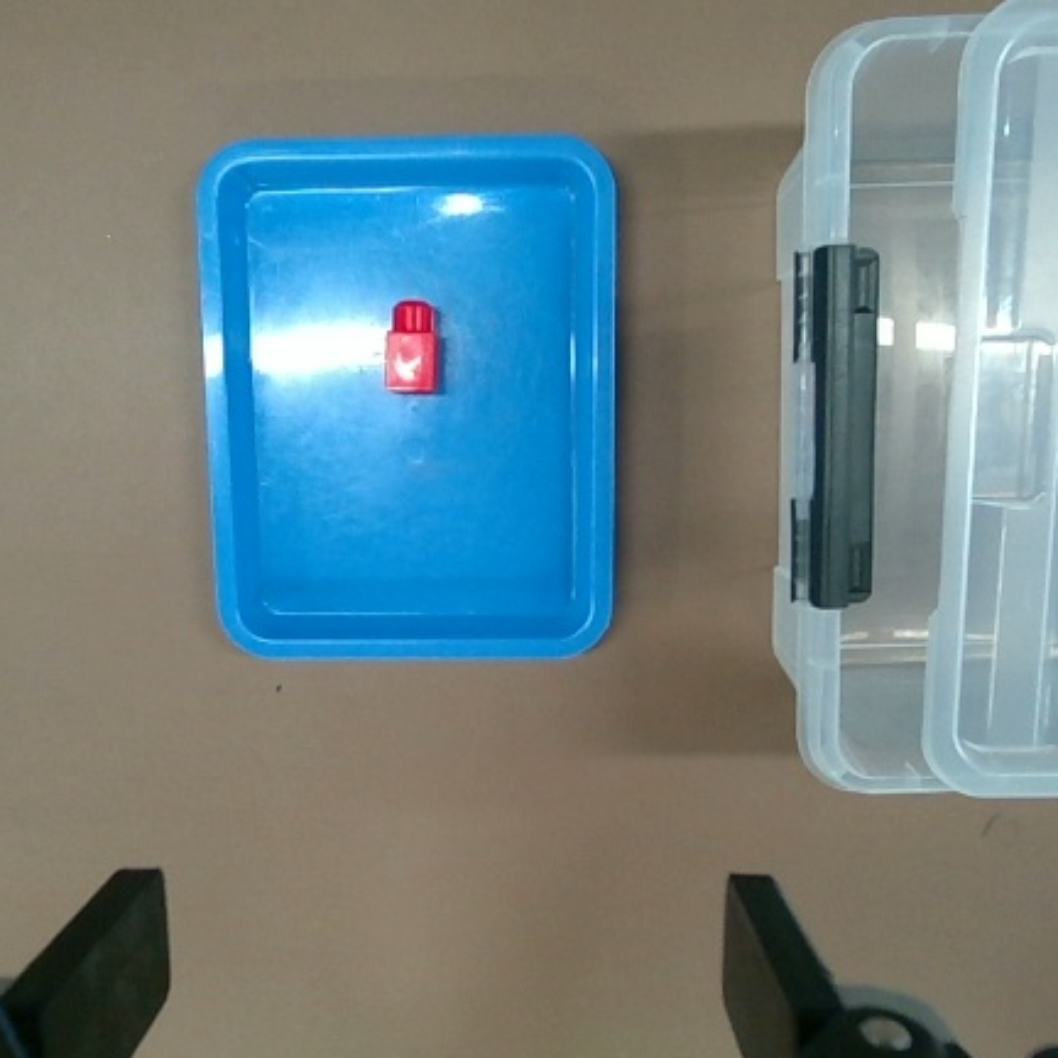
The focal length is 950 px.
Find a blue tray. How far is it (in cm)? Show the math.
Position in the image: (412, 525)
Endpoints: (406, 140), (406, 655)
Size in pixels = 655 - 140 = 515 px
Physical size ~ 32.9 cm
Distance from the camera = focal length * physical size / size in pixels = 950 * 32.9 / 515 = 60.7 cm
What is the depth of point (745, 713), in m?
0.674
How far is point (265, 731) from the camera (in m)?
0.681
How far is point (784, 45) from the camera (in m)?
0.601
